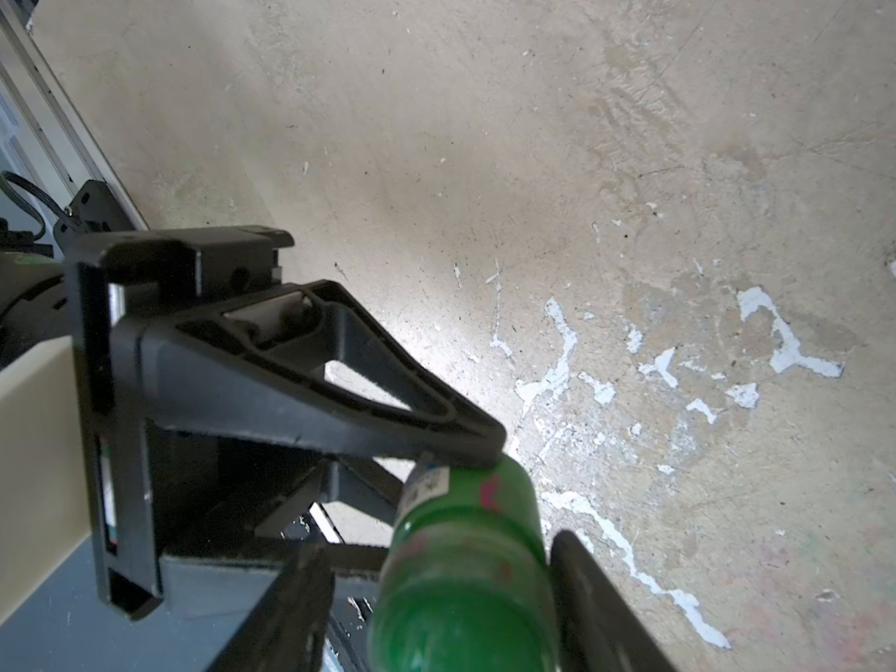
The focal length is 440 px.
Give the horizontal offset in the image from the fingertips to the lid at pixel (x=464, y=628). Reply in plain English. 0.004 meters to the right to line up with the lid at pixel (x=464, y=628).
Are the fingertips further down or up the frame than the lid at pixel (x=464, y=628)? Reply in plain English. The fingertips are further up in the frame.
